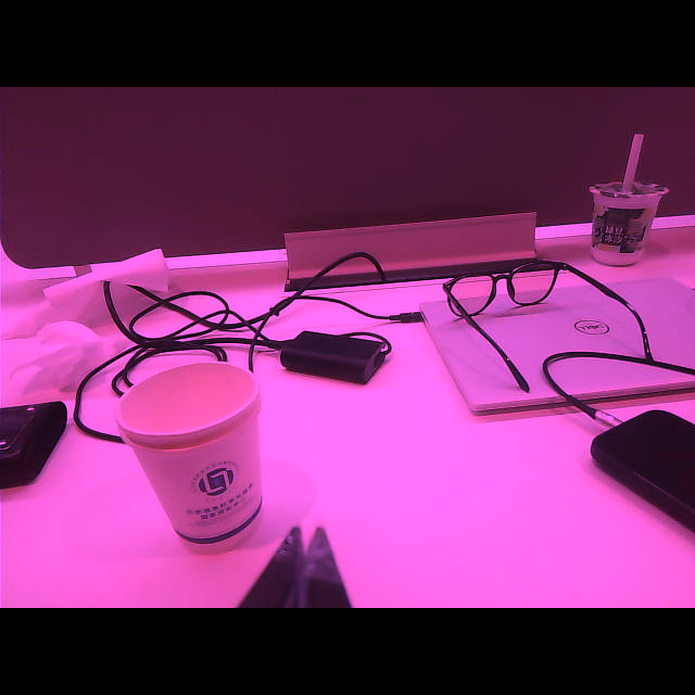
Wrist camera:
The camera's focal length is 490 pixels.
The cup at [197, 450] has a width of 6.4 cm.
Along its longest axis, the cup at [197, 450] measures 10.5 cm.
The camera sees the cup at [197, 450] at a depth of 24.8 cm.
